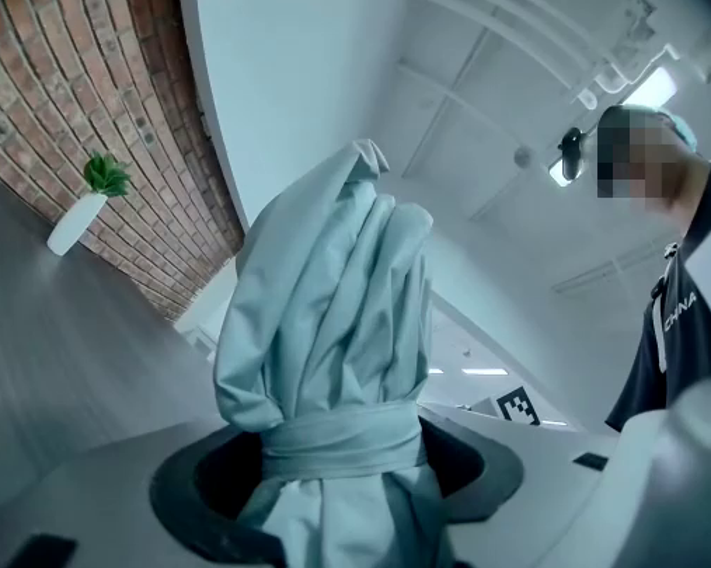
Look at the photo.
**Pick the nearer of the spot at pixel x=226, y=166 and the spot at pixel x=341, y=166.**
The spot at pixel x=341, y=166, I think.

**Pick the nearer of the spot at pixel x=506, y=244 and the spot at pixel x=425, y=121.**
The spot at pixel x=425, y=121, I think.

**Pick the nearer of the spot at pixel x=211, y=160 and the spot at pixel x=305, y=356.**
The spot at pixel x=305, y=356, I think.

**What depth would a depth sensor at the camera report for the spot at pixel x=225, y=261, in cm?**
141.9cm, roughly.

